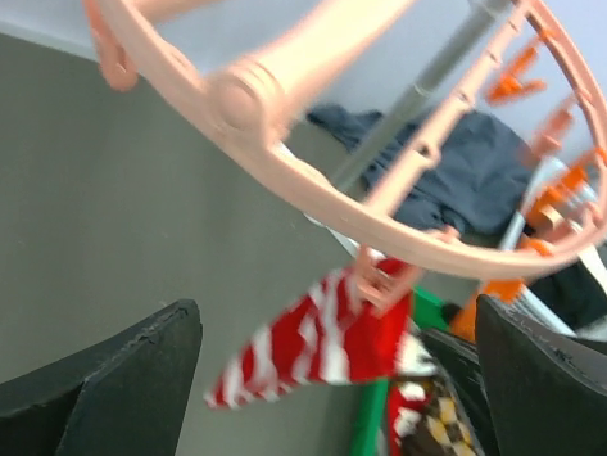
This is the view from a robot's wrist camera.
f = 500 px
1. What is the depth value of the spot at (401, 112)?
530 millimeters.
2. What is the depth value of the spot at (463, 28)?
440 millimeters.
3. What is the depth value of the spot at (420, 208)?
753 millimeters.
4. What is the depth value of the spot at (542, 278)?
757 millimeters.
